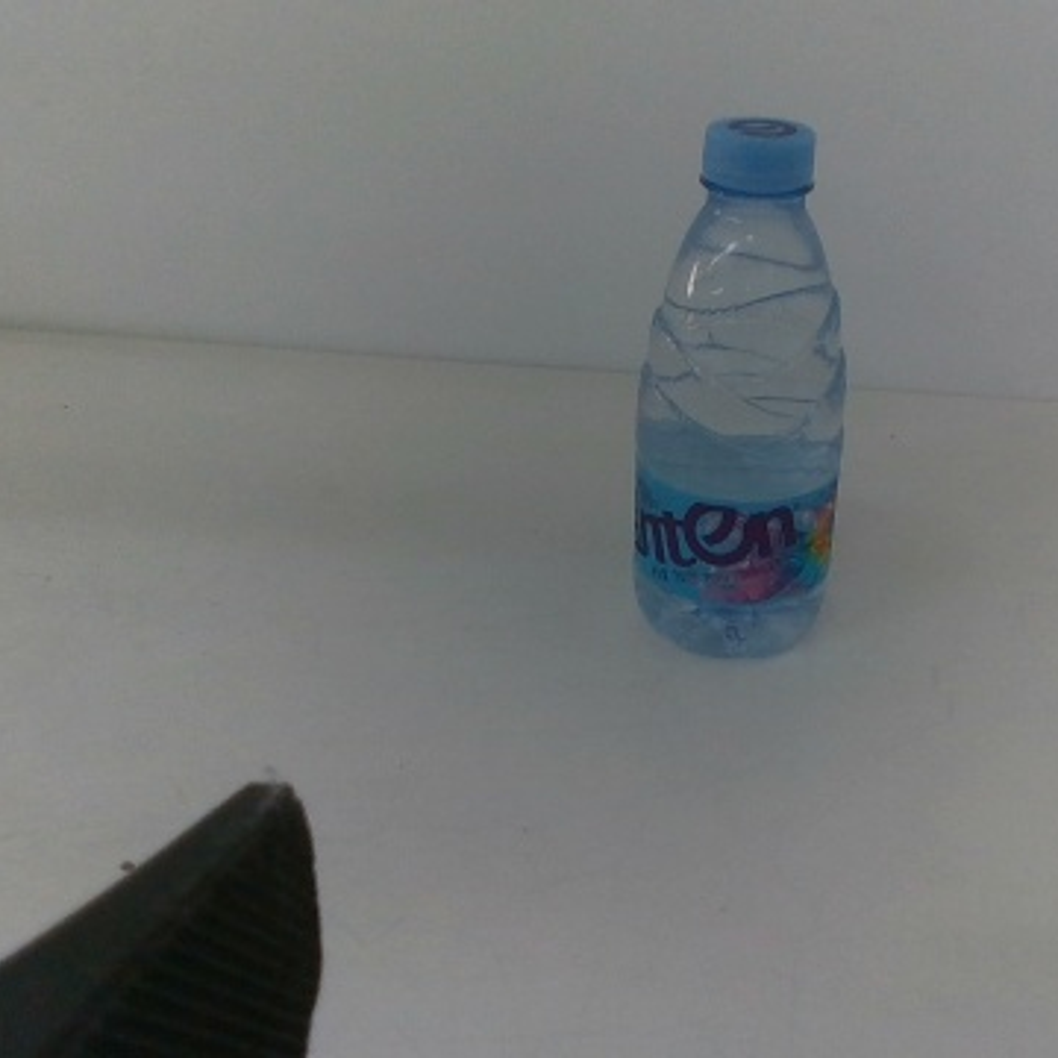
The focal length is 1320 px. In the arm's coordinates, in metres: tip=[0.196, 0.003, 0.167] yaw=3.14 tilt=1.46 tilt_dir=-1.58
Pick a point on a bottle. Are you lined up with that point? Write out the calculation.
Bottle: pixel (747, 371)
Where the gripper would land if it went straight down: below the image
Error right in the image ≈ 0.025 m
Error up in the image ≈ 0.279 m
Image right, in the arm's axes = (cos(yaw), sin(yaw)) = (cos(3.14), sin(3.14)) = (-1.000, 0.002)
Image up, in the arm's axes = (-sin(yaw), cos(yaw)) = (-0.002, -1.000)
Move = error right × image right + error up × image up = 0.025 × (-1.000, 0.002) + 0.279 × (-0.002, -1.000) = (-0.026, -0.279) m
Target = tip + move = (0.196, 0.003) + (-0.026, -0.279) = (0.170, -0.276) m
Distance to move = √((-0.026)² + (-0.279)²) = 0.280 m
Lined up (within 0.02 m)? 0.280 ≥ 0.02, so no
